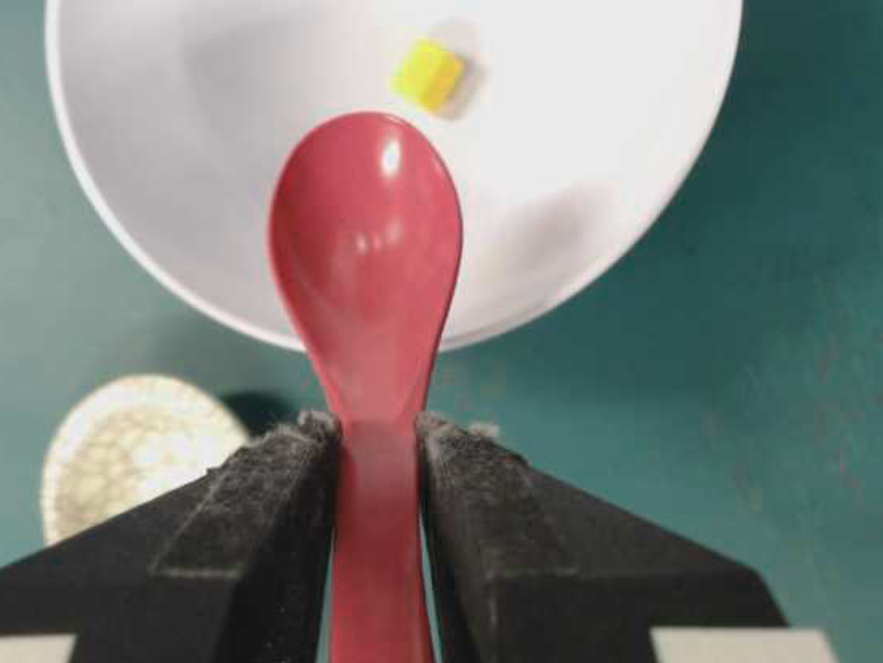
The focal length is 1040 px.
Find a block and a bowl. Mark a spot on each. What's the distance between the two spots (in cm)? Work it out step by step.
Block: at (427, 73), depth: about 25.9 cm
Bowl: at (180, 145), depth: about 25.8 cm
Gap across the image: about 6.4 cm
Depth gap = 25.9 - 25.8 = 0.1 cm
Total distance = sqrt(gap across the image^2 + depth gap^2) = sqrt(6.4^2 + 0.1^2) = 6.4 cm
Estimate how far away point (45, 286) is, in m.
0.306
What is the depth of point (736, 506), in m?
0.269
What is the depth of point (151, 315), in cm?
29.9
